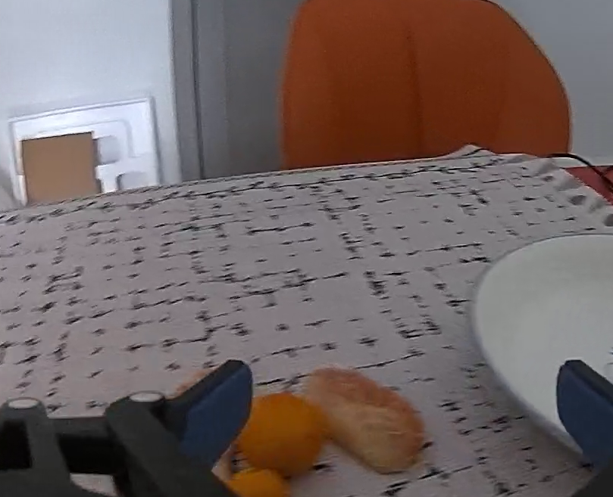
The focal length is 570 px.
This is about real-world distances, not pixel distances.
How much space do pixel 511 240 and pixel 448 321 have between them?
0.12 metres

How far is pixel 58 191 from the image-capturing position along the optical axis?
5.311 ft

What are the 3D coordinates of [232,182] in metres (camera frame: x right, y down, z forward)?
(-0.070, -0.061, 0.522)

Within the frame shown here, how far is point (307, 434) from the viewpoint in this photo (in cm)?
22.7

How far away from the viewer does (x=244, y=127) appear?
1.73 m

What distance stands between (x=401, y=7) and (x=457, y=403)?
70.8cm

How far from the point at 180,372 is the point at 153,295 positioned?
79 mm

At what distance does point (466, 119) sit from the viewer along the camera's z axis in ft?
2.75

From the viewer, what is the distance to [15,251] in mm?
417

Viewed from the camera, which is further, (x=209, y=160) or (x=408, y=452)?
(x=209, y=160)

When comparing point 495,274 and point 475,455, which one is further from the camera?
point 495,274

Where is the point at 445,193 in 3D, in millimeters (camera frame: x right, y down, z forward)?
(121, -48, 480)

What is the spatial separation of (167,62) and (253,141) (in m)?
0.37

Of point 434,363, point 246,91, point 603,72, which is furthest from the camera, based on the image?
point 246,91

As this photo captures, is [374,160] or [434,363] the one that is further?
[374,160]

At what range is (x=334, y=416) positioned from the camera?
0.25 metres

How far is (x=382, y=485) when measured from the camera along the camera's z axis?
229mm

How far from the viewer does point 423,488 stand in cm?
22.6

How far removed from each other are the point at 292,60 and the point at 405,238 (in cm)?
38.4

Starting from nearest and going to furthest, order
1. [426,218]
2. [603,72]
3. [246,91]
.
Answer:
1. [426,218]
2. [603,72]
3. [246,91]

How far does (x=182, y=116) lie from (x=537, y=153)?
1.16m

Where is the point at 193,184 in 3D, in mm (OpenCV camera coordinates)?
(-106, -58, 519)

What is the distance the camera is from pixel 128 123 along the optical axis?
1628mm
